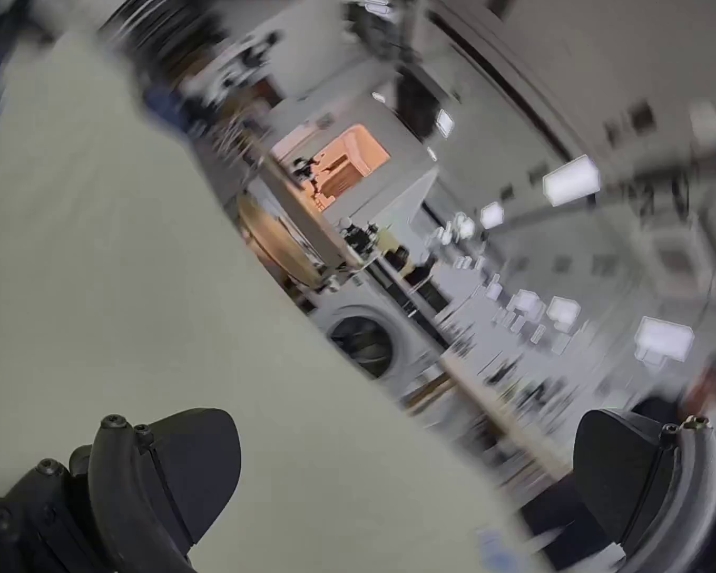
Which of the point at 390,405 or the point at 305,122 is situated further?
the point at 305,122

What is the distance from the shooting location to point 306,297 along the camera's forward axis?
1.782m

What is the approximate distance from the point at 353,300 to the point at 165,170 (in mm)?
977

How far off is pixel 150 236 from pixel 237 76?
3.647 m

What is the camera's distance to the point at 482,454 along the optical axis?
3.074 m

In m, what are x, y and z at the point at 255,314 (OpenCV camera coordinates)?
(-0.233, 0.064, 0.659)

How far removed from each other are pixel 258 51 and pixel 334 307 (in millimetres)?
3406

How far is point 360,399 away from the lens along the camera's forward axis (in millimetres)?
747

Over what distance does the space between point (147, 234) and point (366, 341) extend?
45.20 inches

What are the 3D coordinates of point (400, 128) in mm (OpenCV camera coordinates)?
(845, -3479, 5947)

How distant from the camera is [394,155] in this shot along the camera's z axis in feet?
19.723

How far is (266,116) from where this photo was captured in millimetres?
5268

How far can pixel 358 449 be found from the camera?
0.534m

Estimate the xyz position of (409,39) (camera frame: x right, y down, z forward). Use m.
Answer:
(0.664, -3.910, 3.623)

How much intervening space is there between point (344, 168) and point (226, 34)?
3.832 metres

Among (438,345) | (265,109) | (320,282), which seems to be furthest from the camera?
(265,109)

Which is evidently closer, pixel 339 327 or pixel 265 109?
pixel 339 327

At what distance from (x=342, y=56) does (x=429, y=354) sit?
21.183ft

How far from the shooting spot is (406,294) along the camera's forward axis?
1393mm

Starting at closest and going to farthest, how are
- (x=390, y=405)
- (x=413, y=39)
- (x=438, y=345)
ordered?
(x=390, y=405), (x=438, y=345), (x=413, y=39)

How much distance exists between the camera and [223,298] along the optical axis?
0.589 m

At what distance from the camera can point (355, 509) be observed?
377 mm

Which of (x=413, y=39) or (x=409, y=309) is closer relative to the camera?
(x=409, y=309)
